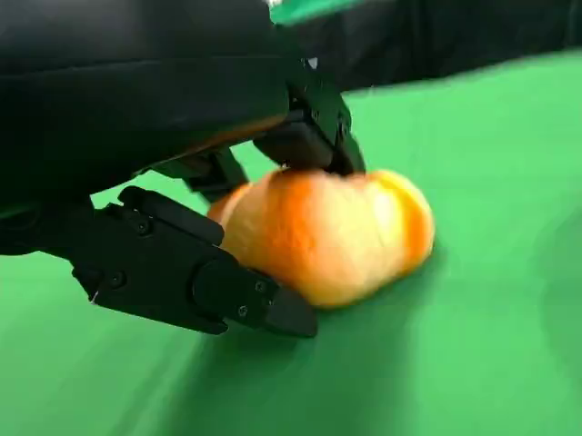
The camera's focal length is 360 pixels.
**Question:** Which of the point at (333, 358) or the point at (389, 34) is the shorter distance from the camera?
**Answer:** point at (333, 358)

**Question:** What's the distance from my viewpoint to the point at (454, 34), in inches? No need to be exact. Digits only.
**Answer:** 25

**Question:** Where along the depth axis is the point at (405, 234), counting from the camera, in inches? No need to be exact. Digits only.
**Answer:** 6

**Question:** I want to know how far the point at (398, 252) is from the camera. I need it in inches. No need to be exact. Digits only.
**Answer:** 6

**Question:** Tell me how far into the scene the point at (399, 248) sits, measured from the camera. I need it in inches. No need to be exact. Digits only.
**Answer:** 6

